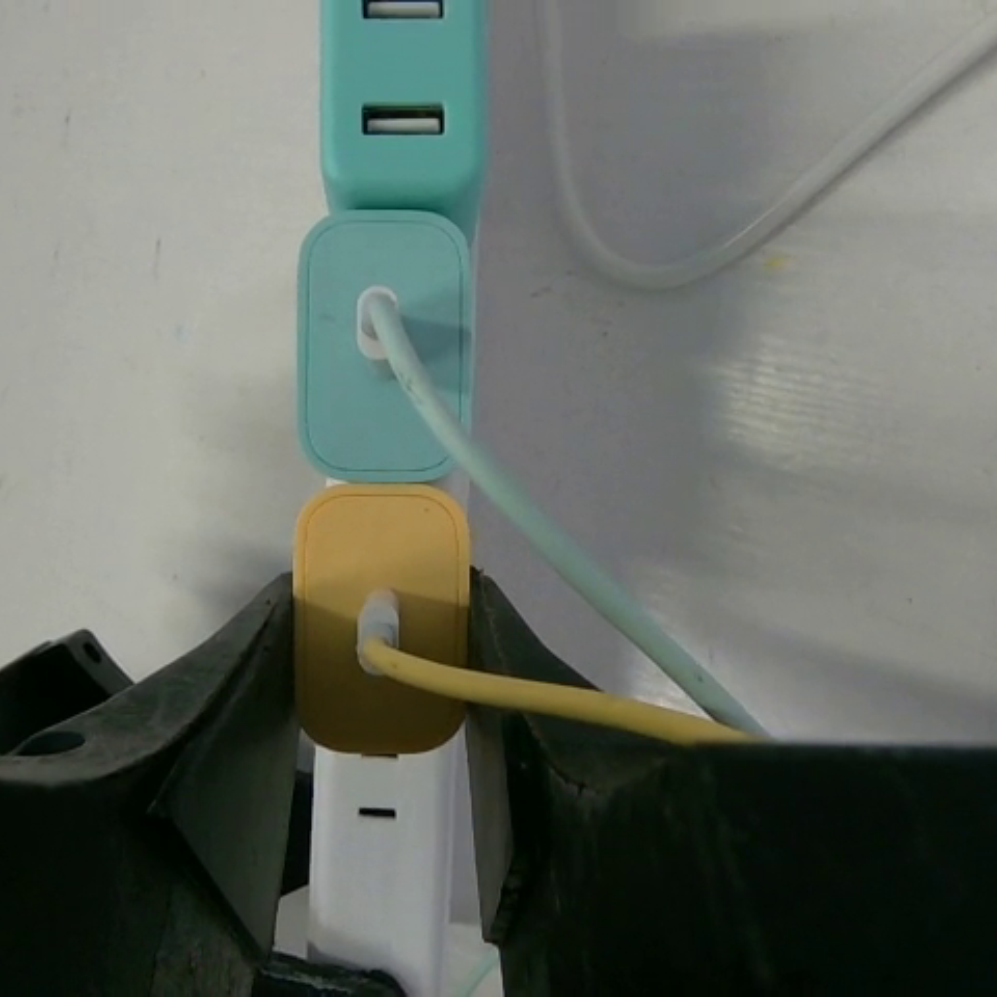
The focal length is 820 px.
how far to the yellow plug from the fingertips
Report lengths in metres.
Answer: 0.024 m.
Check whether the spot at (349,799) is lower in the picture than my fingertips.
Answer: Yes.
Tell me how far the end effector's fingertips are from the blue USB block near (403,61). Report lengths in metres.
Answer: 0.089 m.
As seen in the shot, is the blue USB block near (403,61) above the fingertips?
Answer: Yes.
